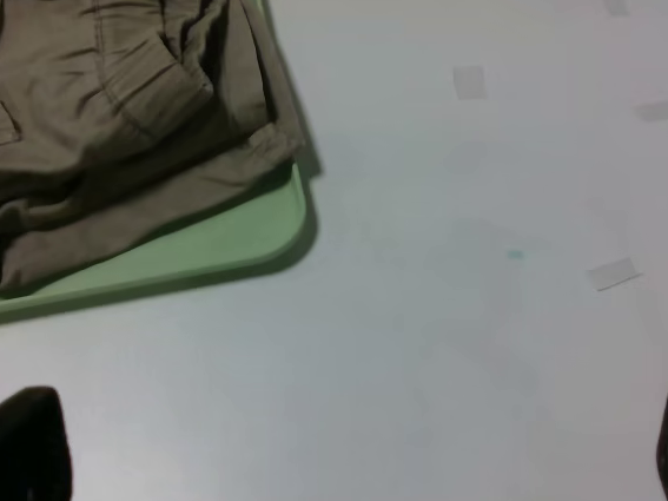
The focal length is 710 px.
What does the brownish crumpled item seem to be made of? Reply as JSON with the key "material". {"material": "fabric"}
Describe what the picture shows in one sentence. A crumpled brownish garment lies on a green tray at the upper left of a mostly bare whitish surface, with dark gripper tips showing at the lower edges.
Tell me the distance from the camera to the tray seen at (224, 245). 41.1 cm.
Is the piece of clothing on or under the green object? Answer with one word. On
